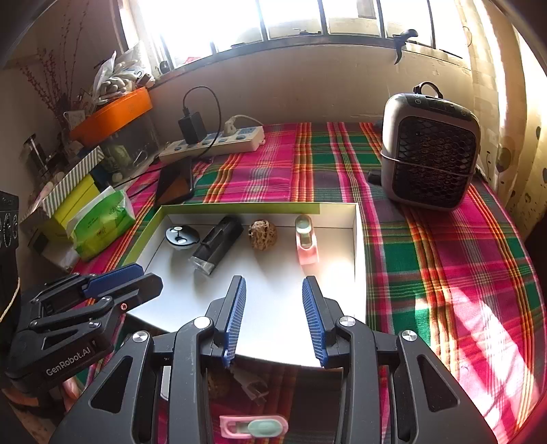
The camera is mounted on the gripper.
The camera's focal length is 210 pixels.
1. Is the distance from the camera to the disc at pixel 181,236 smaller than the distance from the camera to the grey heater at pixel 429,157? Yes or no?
No.
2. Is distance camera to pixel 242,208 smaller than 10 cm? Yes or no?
No.
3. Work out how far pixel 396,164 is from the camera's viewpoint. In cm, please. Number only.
18.8
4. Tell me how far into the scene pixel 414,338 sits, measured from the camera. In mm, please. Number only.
61
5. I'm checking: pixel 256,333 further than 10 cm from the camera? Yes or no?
Yes.
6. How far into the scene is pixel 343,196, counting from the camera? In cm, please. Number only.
25.3
